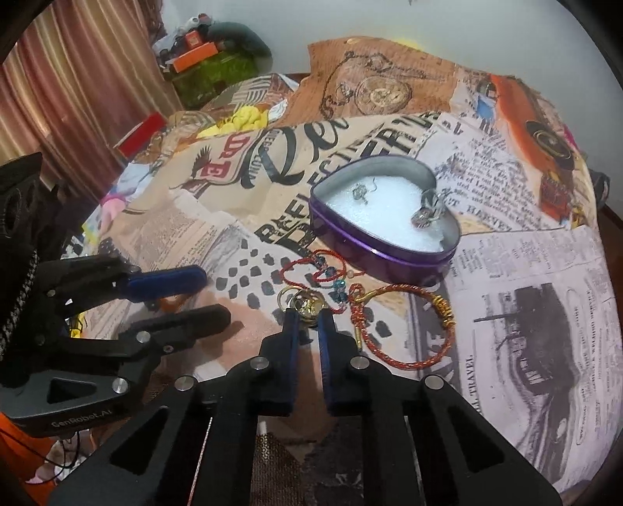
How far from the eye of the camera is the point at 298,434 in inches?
3.46

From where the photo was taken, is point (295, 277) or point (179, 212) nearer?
point (295, 277)

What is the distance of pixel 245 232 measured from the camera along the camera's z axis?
19.2 centimetres

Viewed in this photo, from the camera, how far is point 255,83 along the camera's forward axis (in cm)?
84.3

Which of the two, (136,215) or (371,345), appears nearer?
(371,345)

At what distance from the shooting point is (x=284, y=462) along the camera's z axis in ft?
0.251

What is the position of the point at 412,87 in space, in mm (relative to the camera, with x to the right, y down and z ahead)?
(231, -360, 377)

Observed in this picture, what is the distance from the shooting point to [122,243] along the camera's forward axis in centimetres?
21.8

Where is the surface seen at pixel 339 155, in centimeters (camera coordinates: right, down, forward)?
(3.6, -10.2, 22.5)

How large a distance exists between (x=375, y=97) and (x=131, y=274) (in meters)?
0.534

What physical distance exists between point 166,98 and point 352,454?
1989 millimetres

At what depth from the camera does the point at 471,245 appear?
151 millimetres

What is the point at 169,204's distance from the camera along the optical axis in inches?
9.00

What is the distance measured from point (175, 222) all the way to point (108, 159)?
1.651 meters

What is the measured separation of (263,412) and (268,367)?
0.016 metres

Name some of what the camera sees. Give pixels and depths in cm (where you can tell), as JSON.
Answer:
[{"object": "purple heart-shaped tin", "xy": [389, 261], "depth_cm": 13.0}, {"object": "newspaper-print cloth", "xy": [526, 273]}, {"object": "small silver earring", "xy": [360, 194], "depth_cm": 16.7}, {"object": "gold earring", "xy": [308, 306], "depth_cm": 13.9}, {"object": "red-and-gold braided bangle", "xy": [446, 310]}]

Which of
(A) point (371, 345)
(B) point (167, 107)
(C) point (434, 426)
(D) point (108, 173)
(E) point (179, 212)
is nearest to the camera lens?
(C) point (434, 426)

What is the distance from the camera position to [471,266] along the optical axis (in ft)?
0.460
